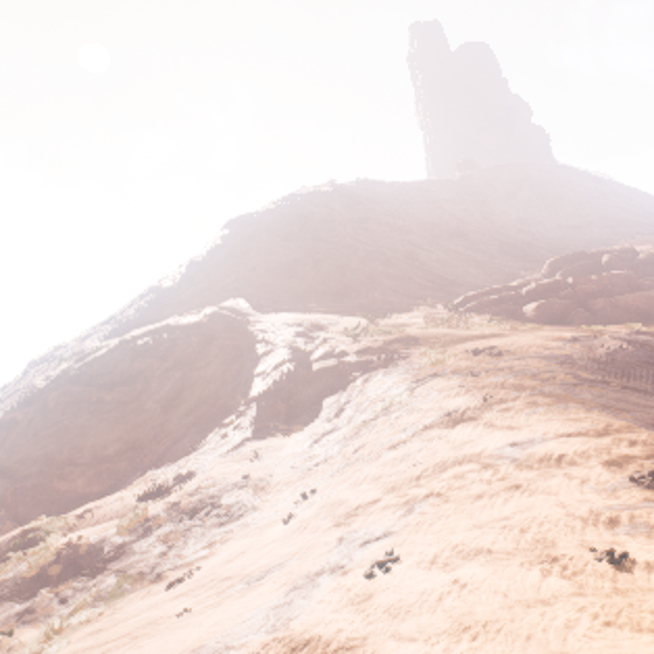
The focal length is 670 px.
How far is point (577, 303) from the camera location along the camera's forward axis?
31.8m

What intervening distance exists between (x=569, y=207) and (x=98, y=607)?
66585 mm

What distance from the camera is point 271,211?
51365 mm

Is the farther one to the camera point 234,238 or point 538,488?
point 234,238

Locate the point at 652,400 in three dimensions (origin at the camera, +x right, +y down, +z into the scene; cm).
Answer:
(878, 189, 1785)

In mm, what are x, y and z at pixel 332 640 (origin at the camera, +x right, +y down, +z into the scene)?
(133, 3952, 9669)

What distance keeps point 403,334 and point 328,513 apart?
13.1 metres

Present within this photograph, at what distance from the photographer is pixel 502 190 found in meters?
72.3

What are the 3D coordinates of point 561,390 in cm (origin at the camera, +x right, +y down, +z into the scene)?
(634, 160, 1803)

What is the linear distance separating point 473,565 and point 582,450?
4.53 metres

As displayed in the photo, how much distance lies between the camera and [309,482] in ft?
62.9

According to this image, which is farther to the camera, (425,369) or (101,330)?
(101,330)

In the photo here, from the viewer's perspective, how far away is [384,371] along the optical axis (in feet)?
79.5

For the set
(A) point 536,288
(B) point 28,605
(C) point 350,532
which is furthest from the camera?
(A) point 536,288

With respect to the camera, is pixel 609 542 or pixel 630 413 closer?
pixel 609 542

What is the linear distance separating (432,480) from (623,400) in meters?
6.36

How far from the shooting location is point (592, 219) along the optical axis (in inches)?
2745

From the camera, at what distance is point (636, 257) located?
124 feet

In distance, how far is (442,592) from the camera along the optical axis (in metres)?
9.86

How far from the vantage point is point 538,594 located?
9.08 m

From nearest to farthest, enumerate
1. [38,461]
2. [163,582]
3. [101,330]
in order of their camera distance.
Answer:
[163,582]
[38,461]
[101,330]

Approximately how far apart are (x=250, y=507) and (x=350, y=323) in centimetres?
1499

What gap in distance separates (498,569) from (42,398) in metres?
27.5
